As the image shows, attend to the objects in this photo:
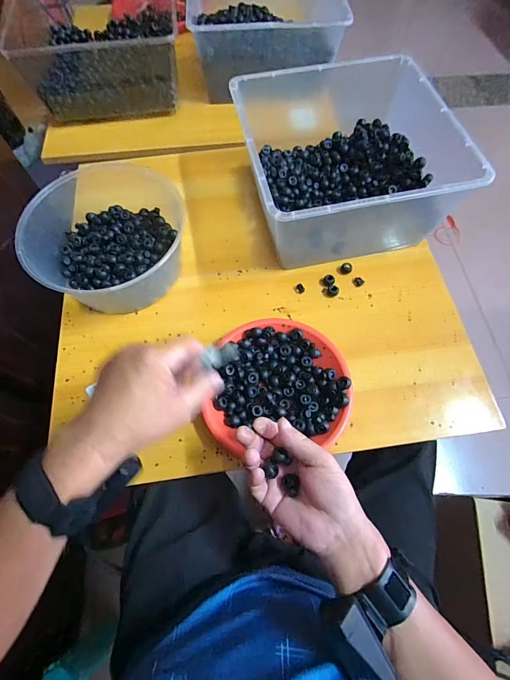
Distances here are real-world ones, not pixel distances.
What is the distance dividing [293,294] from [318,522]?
1.057ft

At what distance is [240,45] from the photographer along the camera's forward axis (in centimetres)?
62.1

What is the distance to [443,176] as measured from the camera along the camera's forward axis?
503 mm

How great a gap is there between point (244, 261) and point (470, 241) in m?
1.844

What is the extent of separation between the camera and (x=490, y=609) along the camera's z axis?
50.4cm

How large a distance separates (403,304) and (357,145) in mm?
289

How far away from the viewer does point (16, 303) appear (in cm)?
56.8

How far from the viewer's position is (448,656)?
0.925 feet

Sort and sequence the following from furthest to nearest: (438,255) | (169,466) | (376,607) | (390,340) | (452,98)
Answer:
1. (452,98)
2. (438,255)
3. (390,340)
4. (169,466)
5. (376,607)

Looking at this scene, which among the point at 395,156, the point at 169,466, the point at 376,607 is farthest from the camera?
the point at 395,156

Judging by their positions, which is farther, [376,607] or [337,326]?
[337,326]

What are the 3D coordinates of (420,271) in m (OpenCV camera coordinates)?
(0.263, -0.109, 0.538)

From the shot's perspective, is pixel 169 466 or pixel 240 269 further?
pixel 240 269

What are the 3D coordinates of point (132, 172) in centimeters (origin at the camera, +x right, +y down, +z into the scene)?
(-19.0, -25.9, 52.4)

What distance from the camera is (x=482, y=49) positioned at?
1485mm

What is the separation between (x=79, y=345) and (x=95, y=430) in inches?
10.77

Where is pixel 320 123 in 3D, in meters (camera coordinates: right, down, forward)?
(0.135, -0.443, 0.696)

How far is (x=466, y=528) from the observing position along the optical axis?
0.558m

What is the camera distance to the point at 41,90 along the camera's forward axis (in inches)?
24.75

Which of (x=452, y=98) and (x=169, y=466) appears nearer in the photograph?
(x=169, y=466)

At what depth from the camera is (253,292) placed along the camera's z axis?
0.534m

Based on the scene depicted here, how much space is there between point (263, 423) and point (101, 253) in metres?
0.367

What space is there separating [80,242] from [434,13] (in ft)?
6.807
